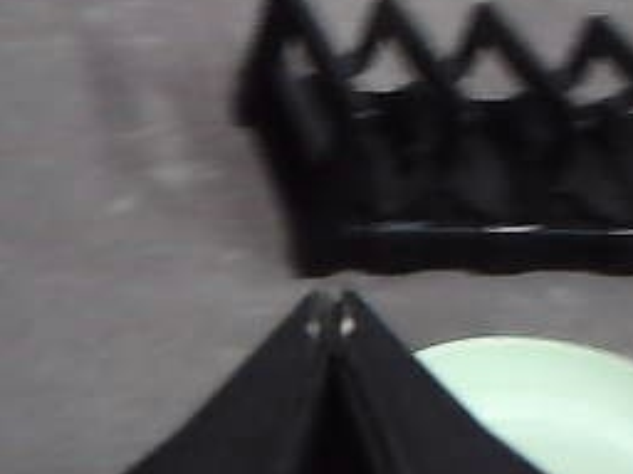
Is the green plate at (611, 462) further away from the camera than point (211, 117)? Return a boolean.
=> False
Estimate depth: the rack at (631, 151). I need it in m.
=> 0.545 metres
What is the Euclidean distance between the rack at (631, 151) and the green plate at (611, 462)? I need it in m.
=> 0.197 metres
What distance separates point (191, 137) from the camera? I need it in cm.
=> 50.1 centimetres
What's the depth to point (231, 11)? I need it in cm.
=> 60.9 centimetres
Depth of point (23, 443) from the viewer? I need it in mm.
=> 347 millimetres
